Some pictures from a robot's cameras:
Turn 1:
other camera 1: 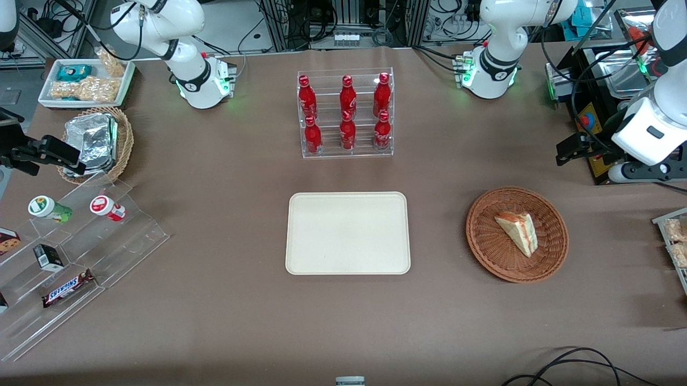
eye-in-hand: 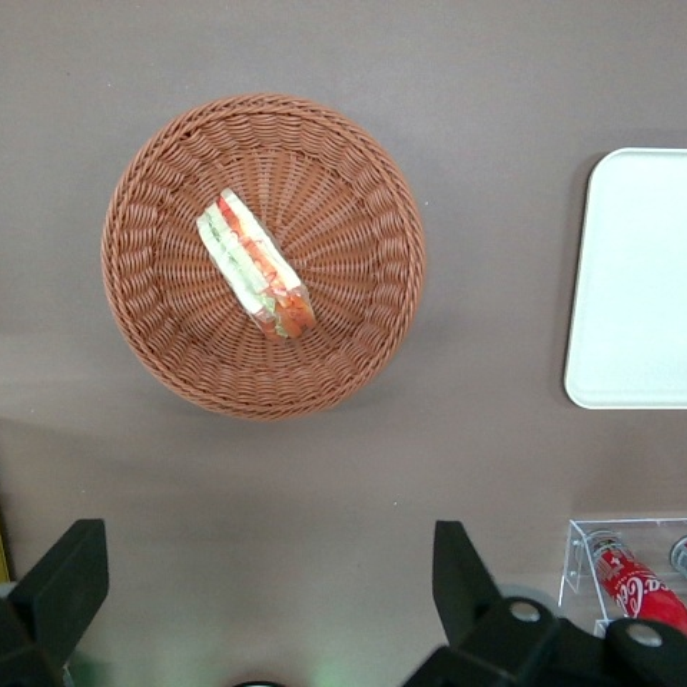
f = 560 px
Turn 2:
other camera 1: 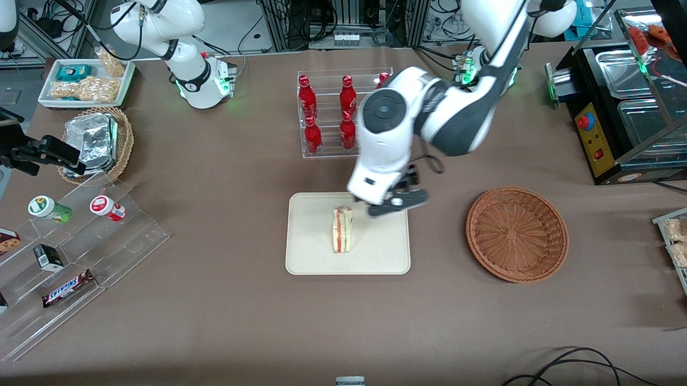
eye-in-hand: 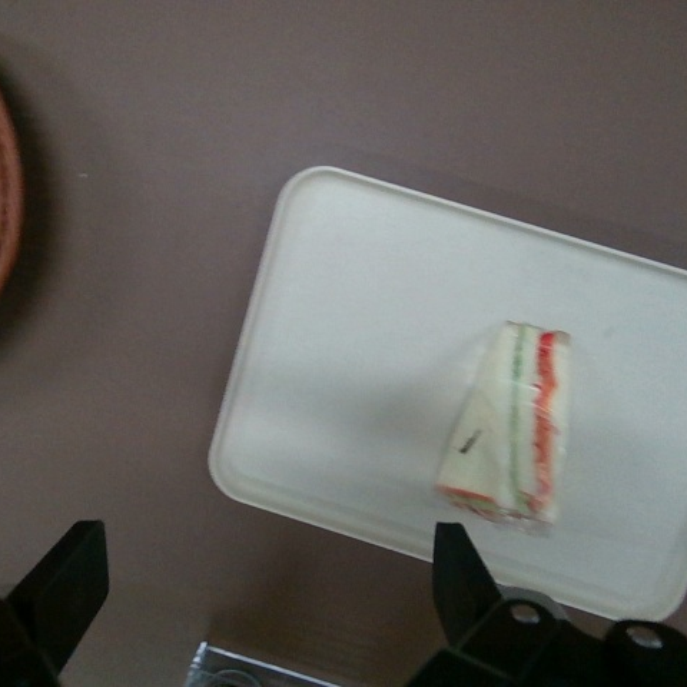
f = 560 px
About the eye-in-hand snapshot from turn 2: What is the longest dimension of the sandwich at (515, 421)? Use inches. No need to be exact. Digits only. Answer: 6
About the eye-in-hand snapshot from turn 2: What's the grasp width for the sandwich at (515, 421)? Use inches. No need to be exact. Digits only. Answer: 3
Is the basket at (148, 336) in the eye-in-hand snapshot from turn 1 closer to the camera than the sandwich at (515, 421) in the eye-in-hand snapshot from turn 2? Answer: nope
